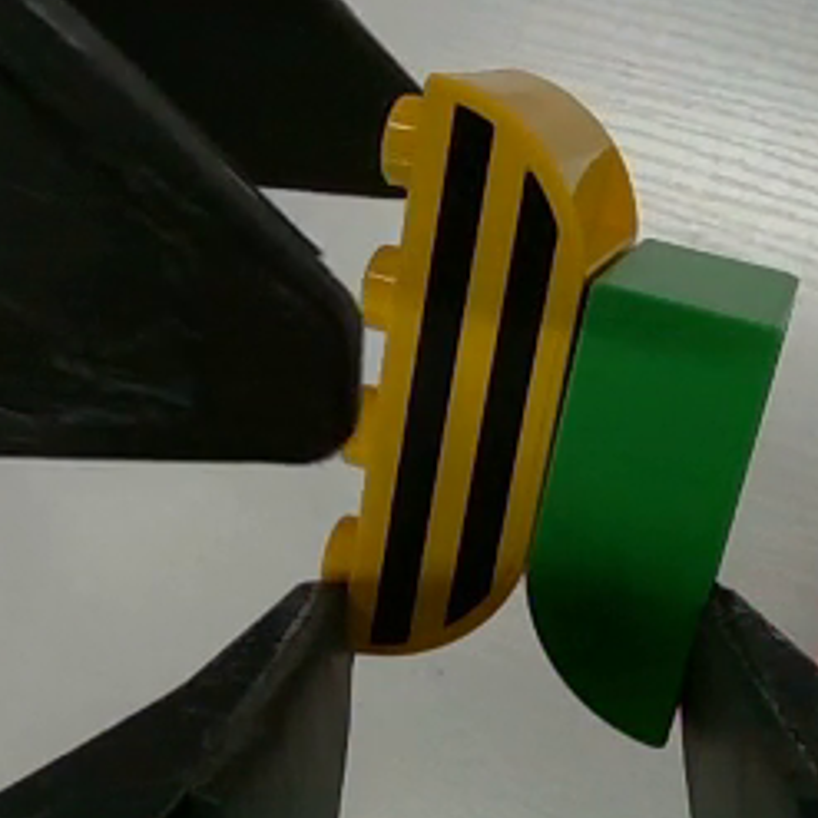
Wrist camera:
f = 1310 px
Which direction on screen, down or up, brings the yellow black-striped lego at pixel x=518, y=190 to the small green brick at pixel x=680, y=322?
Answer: down
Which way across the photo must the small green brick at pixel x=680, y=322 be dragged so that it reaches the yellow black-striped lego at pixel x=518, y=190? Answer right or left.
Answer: left
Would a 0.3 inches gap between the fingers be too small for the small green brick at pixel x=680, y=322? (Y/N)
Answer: Y
